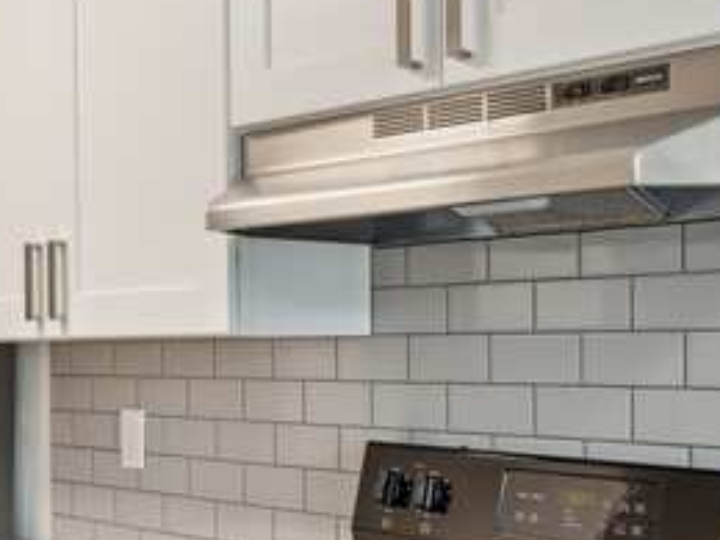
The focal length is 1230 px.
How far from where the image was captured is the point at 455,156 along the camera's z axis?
5.00ft

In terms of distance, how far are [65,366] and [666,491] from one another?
142 centimetres

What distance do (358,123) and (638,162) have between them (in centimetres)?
46

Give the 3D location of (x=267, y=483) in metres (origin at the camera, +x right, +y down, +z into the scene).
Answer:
(-0.17, 0.38, 2.20)

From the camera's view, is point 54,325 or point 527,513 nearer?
point 527,513

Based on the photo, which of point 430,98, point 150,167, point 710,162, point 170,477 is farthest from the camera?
point 170,477

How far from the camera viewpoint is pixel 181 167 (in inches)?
74.1

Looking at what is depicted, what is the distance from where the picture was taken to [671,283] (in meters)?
1.72

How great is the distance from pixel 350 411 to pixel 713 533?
679mm

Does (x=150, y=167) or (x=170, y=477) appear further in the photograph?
(x=170, y=477)

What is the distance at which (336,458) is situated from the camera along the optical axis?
6.88ft

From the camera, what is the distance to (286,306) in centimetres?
192

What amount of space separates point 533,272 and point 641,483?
14.2 inches

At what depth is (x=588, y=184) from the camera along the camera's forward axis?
53.2 inches

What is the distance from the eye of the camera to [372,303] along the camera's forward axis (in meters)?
2.06

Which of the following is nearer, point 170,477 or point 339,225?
point 339,225

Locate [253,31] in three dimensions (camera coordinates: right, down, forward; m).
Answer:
(-0.15, -0.34, 1.79)

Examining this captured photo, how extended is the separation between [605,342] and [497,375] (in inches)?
7.3

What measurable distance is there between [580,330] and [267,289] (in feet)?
1.50

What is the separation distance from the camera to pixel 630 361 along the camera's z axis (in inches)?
69.1

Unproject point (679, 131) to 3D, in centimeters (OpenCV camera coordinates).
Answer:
(32, -14, 135)

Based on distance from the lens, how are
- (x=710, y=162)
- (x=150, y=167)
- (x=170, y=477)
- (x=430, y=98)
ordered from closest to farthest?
(x=710, y=162), (x=430, y=98), (x=150, y=167), (x=170, y=477)

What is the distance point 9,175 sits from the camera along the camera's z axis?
7.19ft
